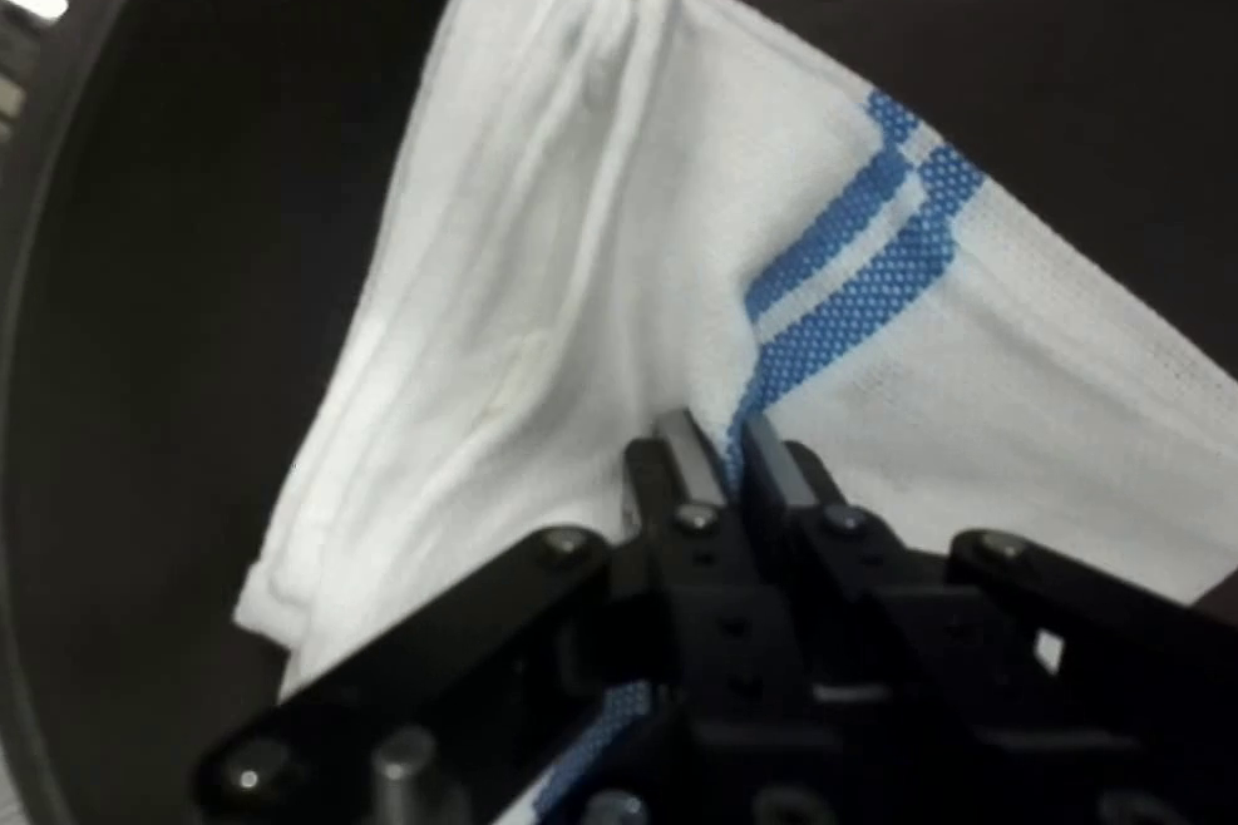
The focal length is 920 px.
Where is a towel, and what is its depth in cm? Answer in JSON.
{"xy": [689, 233], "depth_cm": 15.6}
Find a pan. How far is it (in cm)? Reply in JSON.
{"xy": [1113, 52], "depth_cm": 15.0}
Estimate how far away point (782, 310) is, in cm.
16.0
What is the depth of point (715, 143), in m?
0.15
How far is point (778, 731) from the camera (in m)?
0.08
